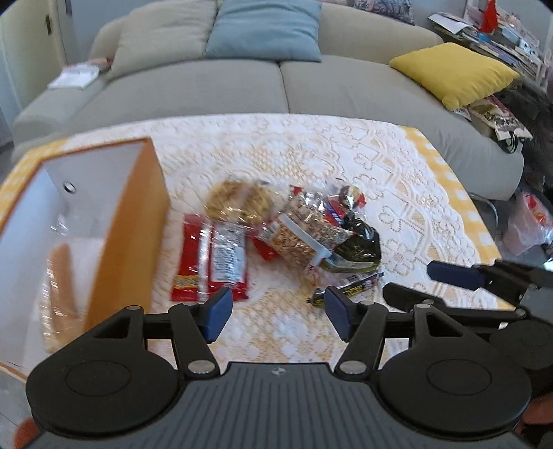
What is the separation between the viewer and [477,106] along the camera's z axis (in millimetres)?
728

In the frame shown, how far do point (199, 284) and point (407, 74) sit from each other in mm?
1103

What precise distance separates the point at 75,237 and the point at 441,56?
51.53 inches

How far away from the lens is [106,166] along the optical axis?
30.1 cm

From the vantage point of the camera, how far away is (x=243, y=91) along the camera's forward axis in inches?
24.99

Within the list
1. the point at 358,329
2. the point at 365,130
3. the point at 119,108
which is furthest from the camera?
the point at 119,108

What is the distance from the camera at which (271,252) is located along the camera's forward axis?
1.016 ft

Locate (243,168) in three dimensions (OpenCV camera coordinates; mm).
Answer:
(-56, -105, 423)

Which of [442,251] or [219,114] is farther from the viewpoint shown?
[219,114]

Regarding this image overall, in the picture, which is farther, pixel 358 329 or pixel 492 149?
pixel 492 149

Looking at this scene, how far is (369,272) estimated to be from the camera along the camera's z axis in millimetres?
290

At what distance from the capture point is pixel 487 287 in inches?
5.56

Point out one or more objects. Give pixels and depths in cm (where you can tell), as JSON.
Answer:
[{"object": "clear-wrapped snack", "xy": [62, 275]}, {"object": "grey sofa", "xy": [242, 86], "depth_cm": 65.4}, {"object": "orange box", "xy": [135, 221], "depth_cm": 24.2}, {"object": "dark packet", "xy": [355, 249], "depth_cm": 31.0}]

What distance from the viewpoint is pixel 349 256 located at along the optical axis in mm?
310

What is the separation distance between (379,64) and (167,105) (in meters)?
0.918

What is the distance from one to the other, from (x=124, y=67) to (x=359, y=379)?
1153 mm

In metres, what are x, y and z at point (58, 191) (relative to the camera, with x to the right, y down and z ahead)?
(-0.367, -0.065, 0.314)

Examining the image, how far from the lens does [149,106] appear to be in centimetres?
58.1
